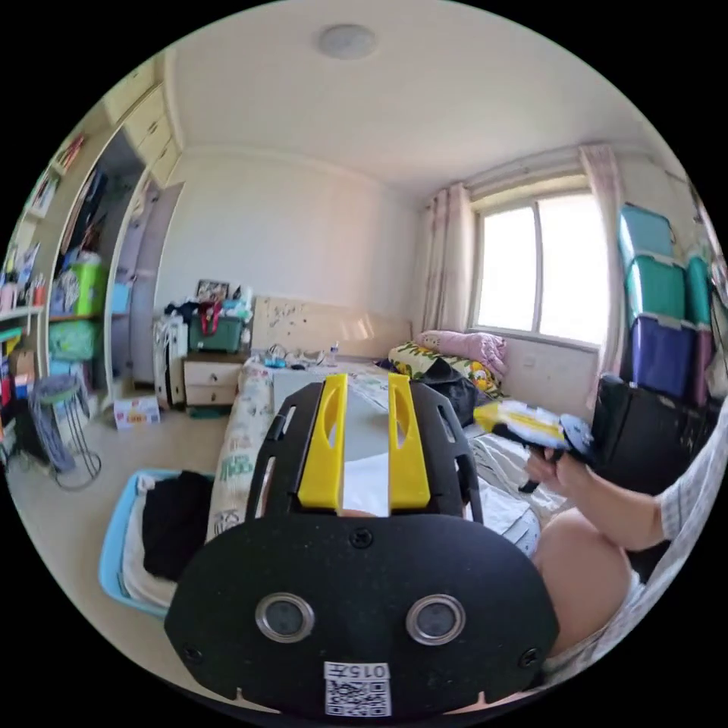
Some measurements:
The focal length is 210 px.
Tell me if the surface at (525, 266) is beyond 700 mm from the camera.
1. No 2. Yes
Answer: 2
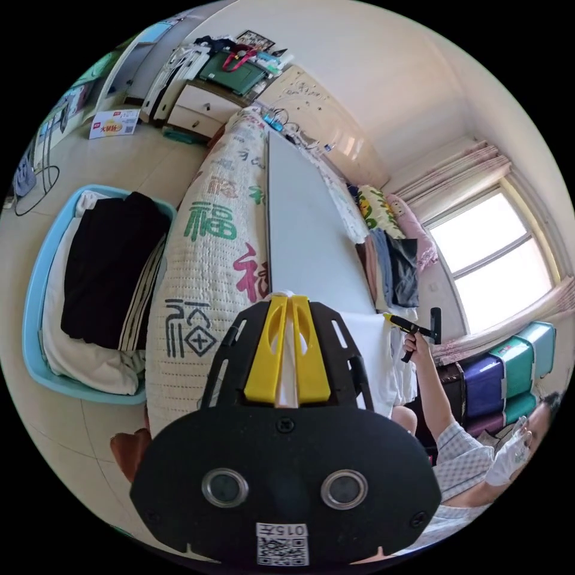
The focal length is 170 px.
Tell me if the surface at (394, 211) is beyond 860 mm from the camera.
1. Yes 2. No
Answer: 1
